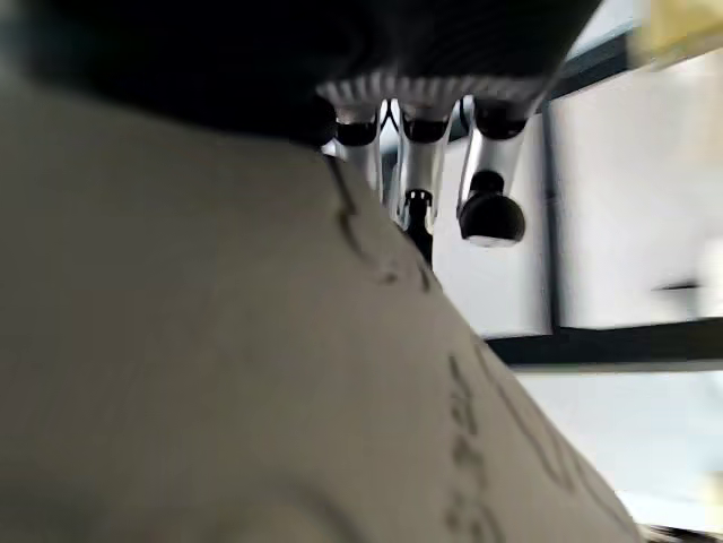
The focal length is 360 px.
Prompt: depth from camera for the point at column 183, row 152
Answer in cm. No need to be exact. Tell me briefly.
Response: 4 cm or so.

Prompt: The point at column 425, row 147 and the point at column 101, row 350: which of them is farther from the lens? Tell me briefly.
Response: The point at column 425, row 147.

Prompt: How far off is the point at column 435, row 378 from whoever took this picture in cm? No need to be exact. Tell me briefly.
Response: 5 cm.

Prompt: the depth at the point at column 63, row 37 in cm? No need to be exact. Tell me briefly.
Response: 3 cm.

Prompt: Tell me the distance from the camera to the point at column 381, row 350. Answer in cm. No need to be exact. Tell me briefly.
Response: Looks like 5 cm.

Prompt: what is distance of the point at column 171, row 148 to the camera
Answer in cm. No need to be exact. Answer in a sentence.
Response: It's about 4 cm away.

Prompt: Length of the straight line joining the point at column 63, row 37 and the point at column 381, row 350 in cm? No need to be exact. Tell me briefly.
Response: About 5 cm apart.

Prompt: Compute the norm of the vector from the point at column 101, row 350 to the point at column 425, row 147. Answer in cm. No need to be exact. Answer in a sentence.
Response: It comes to 12 cm.

